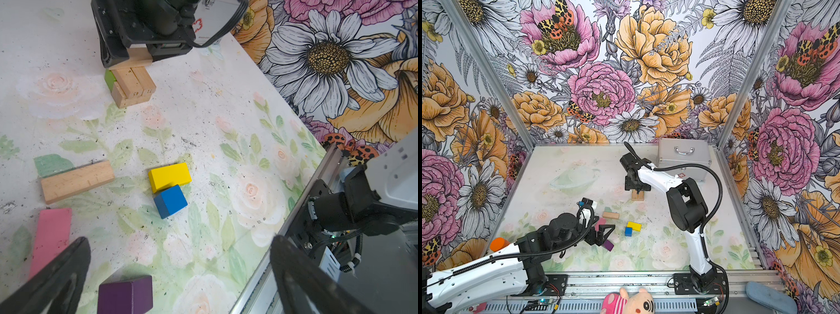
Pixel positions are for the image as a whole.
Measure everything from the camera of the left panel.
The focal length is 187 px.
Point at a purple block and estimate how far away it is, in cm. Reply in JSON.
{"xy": [124, 295], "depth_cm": 18.3}
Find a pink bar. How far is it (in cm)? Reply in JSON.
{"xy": [52, 234], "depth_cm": 18.9}
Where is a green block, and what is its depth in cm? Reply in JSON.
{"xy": [110, 78], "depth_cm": 30.5}
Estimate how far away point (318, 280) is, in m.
0.067
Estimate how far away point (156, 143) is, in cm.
31.0
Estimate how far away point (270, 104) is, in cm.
53.2
